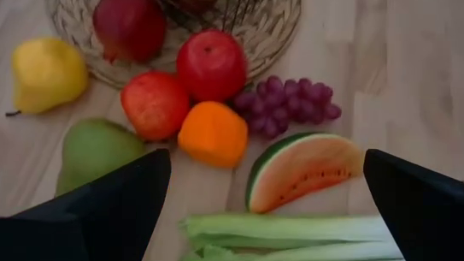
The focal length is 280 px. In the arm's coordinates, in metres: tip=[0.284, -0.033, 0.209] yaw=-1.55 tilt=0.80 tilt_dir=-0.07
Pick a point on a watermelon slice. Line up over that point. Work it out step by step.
Watermelon slice: pixel (312, 160)
Where the gripper would land: (241, 215)
Offset right in the picture ≈ 0.077 m
Offset up in the picture ≈ 0.056 m
Picture right, in the arm's axes = (cos(yaw), sin(yaw)) = (cos(-1.55), sin(-1.55)) = (0.021, -1.000)
Picture up, in the arm's axes = (-sin(yaw), cos(yaw)) = (1.000, 0.021)
Move = offset right * picture right + offset up * picture up = 0.077 * (0.021, -1.000) + 0.056 * (1.000, 0.021) = (0.058, -0.076) m
Target = tip + move = (0.284, -0.033) + (0.058, -0.076) = (0.342, -0.109) m
Distance to move = sqrt(0.058^2 + (-0.076)^2) = 0.096 m
Lined up before the move (within 0.02 m)? 0.096 >= 0.02, so no
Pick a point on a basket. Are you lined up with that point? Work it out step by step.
Basket: pixel (217, 9)
Where the gripper would land: (241, 215)
Offset right in the picture ≈ -0.036 m
Offset up in the picture ≈ 0.273 m
Picture right, in the arm's axes = (cos(yaw), sin(yaw)) = (cos(-1.55), sin(-1.55)) = (0.021, -1.000)
Picture up, in the arm's axes = (-sin(yaw), cos(yaw)) = (1.000, 0.021)
Move = offset right * picture right + offset up * picture up = -0.036 * (0.021, -1.000) + 0.273 * (1.000, 0.021) = (0.272, 0.042) m
Target = tip + move = (0.284, -0.033) + (0.272, 0.042) = (0.556, 0.009) m
Distance to move = sqrt(0.272^2 + 0.042^2) = 0.275 m
Lined up (within 0.02 m)? 0.275 >= 0.02, so no
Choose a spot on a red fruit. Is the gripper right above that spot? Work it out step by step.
Red fruit: pixel (212, 62)
Where the gripper would land: (241, 215)
Offset right in the picture ≈ -0.035 m
Offset up in the picture ≈ 0.139 m
Picture right, in the arm's axes = (cos(yaw), sin(yaw)) = (cos(-1.55), sin(-1.55)) = (0.021, -1.000)
Picture up, in the arm's axes = (-sin(yaw), cos(yaw)) = (1.000, 0.021)
Move = offset right * picture right + offset up * picture up = -0.035 * (0.021, -1.000) + 0.139 * (1.000, 0.021) = (0.138, 0.038) m
Target = tip + move = (0.284, -0.033) + (0.138, 0.038) = (0.422, 0.005) m
Distance to move = sqrt(0.138^2 + 0.038^2) = 0.143 m
Lined up (within 0.02 m)? 0.143 >= 0.02, so no
